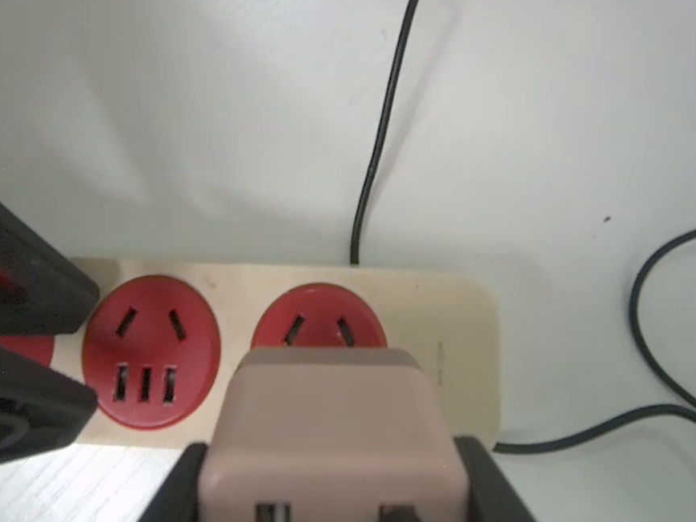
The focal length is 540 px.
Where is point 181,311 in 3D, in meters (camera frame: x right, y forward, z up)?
(-0.044, 0.145, -0.012)

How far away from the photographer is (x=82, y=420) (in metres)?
0.12

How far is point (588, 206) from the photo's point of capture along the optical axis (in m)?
0.19

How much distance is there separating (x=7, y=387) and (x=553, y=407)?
156 millimetres

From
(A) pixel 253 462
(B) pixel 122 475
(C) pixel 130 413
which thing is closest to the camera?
(A) pixel 253 462

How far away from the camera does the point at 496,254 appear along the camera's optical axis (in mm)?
186

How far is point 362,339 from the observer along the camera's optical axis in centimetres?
14.2

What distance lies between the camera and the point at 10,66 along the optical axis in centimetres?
17.9

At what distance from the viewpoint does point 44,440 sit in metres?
0.12

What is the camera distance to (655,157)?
18.9 centimetres

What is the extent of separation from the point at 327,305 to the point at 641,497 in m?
0.12

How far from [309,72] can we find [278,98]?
0.046ft

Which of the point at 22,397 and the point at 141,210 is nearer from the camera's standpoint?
the point at 22,397

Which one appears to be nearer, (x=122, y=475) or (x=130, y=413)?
(x=130, y=413)

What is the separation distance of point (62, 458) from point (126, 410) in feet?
0.17

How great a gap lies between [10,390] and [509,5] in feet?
0.60

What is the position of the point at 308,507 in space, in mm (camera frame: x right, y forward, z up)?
(-6, 81, -31)

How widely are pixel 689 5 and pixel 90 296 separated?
220 millimetres

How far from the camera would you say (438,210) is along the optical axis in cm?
18.5

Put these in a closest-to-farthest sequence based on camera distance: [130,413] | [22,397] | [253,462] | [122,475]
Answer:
[253,462] < [22,397] < [130,413] < [122,475]

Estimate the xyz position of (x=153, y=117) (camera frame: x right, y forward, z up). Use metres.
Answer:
(-0.068, 0.181, 0.047)

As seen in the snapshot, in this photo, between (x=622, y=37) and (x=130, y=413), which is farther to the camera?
(x=622, y=37)

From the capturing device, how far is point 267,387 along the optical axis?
96 mm
